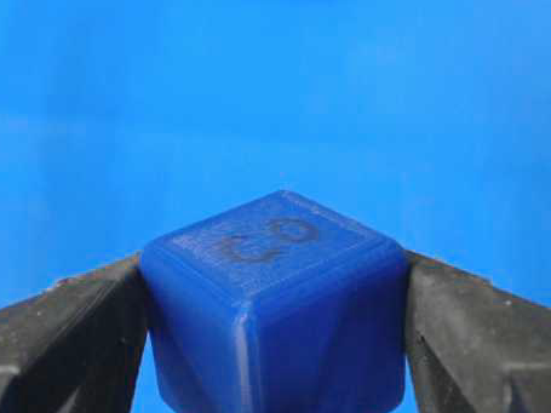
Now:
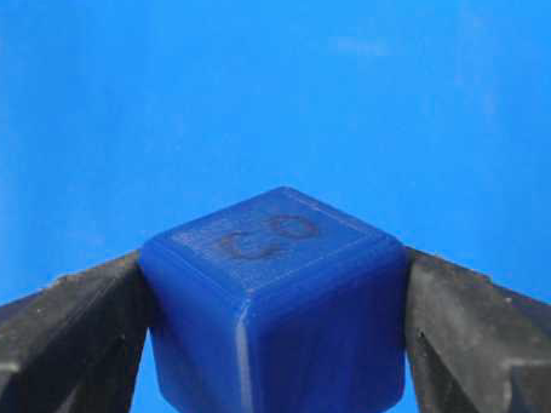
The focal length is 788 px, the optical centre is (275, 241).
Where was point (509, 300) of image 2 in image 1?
on the gripper
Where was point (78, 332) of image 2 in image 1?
on the gripper
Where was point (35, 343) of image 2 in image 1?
on the gripper
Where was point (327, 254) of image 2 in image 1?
moved
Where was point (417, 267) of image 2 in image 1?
on the gripper
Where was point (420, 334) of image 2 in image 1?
on the gripper
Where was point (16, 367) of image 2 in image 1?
on the gripper
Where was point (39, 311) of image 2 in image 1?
on the gripper
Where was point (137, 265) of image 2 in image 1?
on the gripper
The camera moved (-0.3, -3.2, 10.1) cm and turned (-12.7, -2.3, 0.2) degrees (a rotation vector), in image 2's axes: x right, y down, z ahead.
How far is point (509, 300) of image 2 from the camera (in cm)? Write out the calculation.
Match in image 1: it moves with the camera, so can't triangulate
Estimated depth ≈ 11.7 cm
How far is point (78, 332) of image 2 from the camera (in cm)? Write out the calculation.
Match in image 1: it moves with the camera, so can't triangulate
Estimated depth ≈ 10.9 cm
